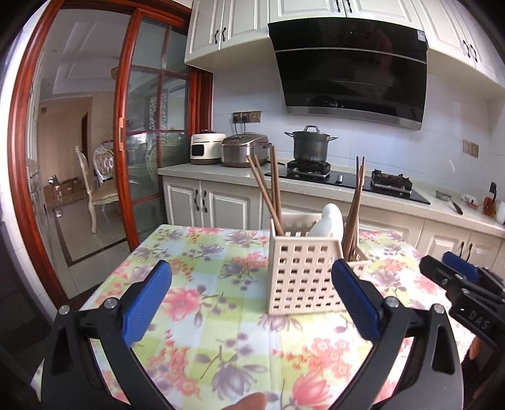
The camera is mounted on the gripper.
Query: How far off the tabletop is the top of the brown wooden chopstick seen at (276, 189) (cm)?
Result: about 24.2 cm
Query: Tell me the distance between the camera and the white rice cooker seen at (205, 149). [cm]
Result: about 126.0 cm
